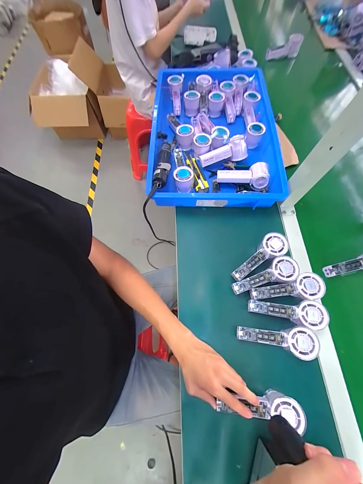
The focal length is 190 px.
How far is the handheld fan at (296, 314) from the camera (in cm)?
40.6
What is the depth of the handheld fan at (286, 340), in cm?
39.0
